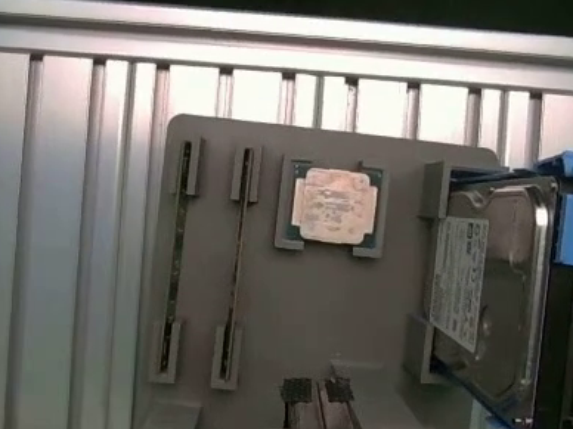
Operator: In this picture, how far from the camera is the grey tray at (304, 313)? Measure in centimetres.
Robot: The camera is 36.0 cm from the grey tray at (304, 313).
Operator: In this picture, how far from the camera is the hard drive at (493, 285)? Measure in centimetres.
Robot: The camera is 25.3 cm from the hard drive at (493, 285).
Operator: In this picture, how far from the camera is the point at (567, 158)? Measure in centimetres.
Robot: The camera is 21.4 cm from the point at (567, 158).
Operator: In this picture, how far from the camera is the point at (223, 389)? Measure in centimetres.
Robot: The camera is 35.6 cm from the point at (223, 389).
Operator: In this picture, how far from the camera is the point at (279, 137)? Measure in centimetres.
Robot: The camera is 35.9 cm from the point at (279, 137).
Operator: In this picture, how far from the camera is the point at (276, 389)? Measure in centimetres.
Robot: The camera is 35.8 cm from the point at (276, 389).
